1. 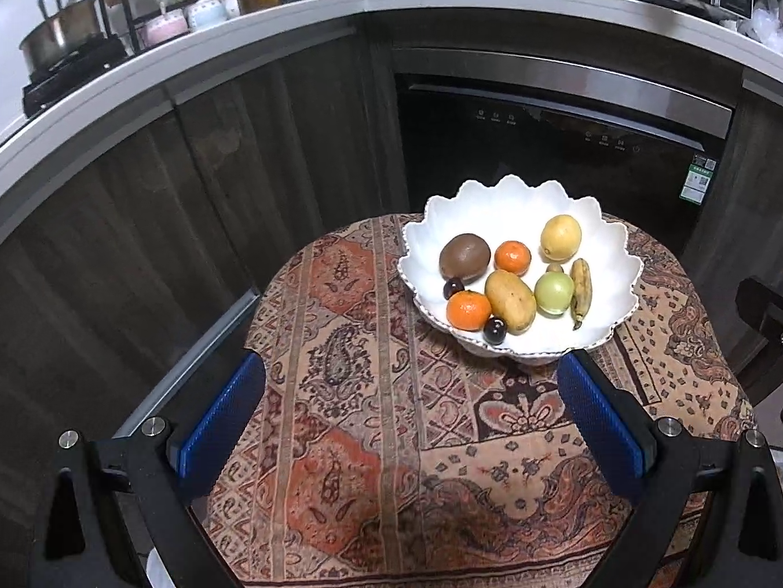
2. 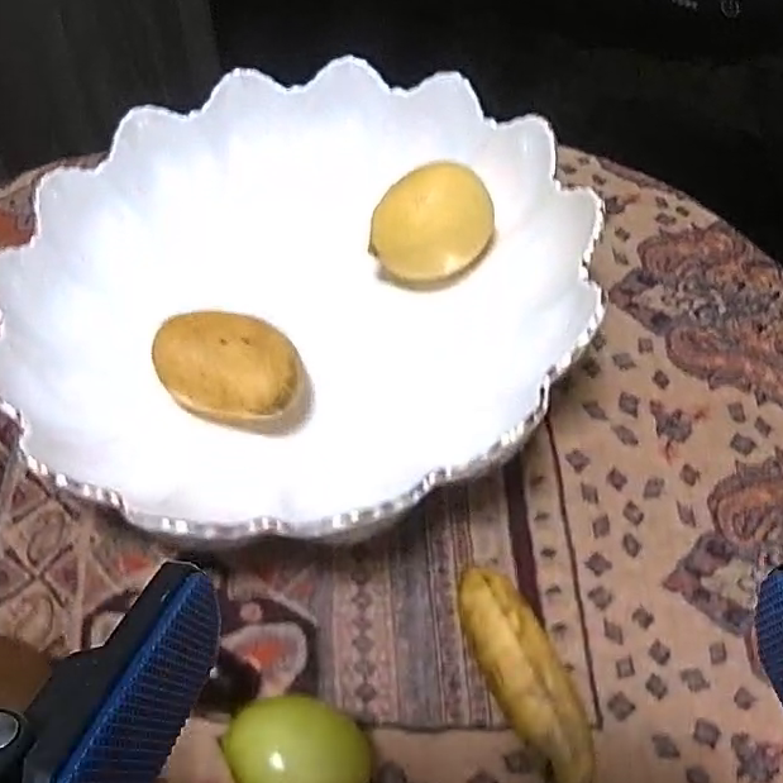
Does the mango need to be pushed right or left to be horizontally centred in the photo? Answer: right
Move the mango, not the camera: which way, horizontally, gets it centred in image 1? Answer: left
